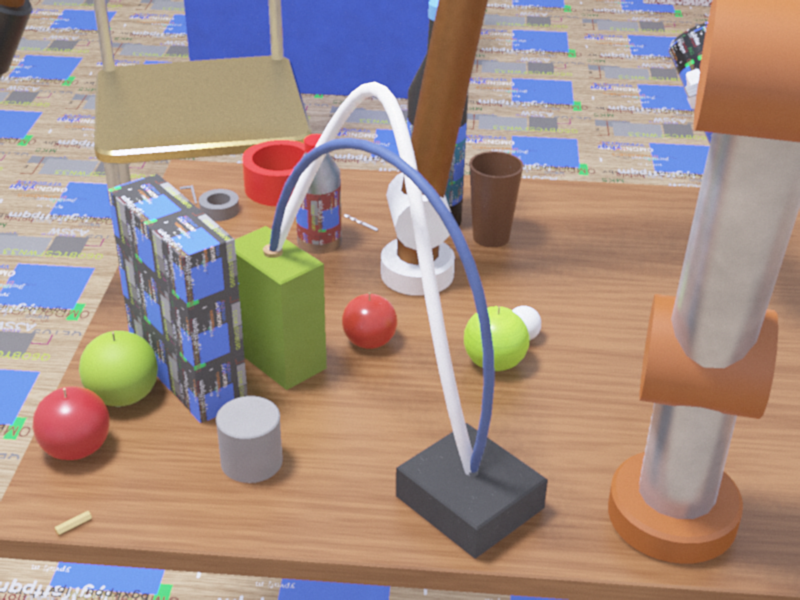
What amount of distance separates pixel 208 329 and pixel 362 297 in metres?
0.21

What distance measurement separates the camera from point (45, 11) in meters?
4.07

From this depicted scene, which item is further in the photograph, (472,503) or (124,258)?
(124,258)

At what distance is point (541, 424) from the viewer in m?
1.22

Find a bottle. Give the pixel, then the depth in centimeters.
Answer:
(320, 207), 143.2 centimeters

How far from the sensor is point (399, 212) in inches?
52.64

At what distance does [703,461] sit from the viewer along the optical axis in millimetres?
1019

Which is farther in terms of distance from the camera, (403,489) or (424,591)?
(424,591)

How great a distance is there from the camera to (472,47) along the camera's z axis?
124.3cm

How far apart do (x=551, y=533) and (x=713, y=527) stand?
14.8cm

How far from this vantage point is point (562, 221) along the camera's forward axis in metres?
1.55

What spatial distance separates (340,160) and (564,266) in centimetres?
183.4

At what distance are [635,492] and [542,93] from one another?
8.666 ft

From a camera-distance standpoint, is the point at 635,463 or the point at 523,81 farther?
the point at 523,81

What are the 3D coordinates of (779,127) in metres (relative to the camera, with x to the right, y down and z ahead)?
(0.241, -0.109, 0.732)

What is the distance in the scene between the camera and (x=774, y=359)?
3.087 feet

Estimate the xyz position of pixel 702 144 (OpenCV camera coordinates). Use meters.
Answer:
(0.872, -0.448, 3.329)

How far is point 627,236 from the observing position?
1.52 metres
